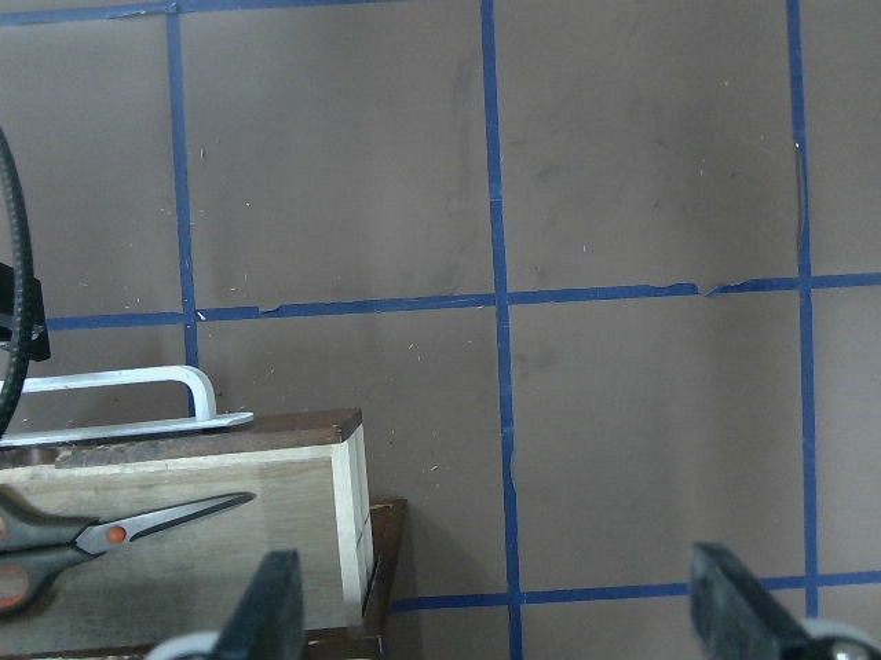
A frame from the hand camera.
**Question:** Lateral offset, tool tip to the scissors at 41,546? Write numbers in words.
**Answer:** Twenty-four centimetres to the left

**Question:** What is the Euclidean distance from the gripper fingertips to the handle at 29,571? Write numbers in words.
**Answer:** Thirty-three centimetres

